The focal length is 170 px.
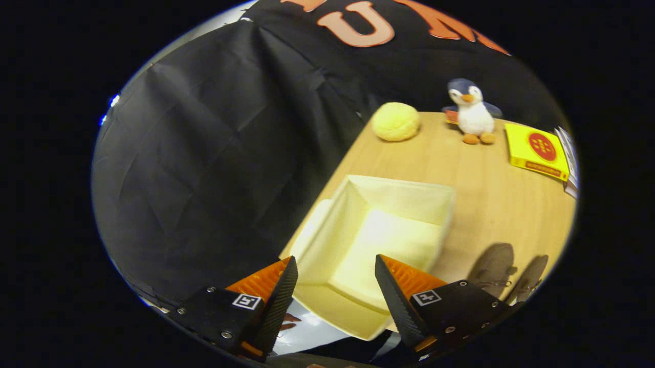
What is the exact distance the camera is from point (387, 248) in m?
0.33

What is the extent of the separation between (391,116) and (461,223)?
0.39m

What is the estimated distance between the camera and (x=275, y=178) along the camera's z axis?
0.78m

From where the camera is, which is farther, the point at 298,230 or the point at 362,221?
the point at 298,230

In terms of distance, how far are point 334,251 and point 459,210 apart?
29.6 centimetres

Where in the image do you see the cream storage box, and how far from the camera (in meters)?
(378,240), 0.354 meters

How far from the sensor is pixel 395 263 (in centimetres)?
12.0

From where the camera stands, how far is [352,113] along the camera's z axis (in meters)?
0.88

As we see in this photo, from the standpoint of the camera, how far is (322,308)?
216 mm

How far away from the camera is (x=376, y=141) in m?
0.57

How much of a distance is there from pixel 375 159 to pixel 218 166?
0.65 meters

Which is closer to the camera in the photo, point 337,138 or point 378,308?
point 378,308

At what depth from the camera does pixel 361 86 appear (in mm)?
733

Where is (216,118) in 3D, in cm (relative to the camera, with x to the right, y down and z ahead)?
(-51.2, -36.3, 54.0)

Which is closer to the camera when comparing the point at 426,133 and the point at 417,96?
the point at 426,133

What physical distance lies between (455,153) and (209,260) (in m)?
1.16

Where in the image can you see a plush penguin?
(472, 112)

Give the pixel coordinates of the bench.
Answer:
(486, 194)

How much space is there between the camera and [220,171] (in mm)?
618

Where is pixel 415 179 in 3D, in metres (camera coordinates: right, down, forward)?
(0.219, -0.034, 0.404)
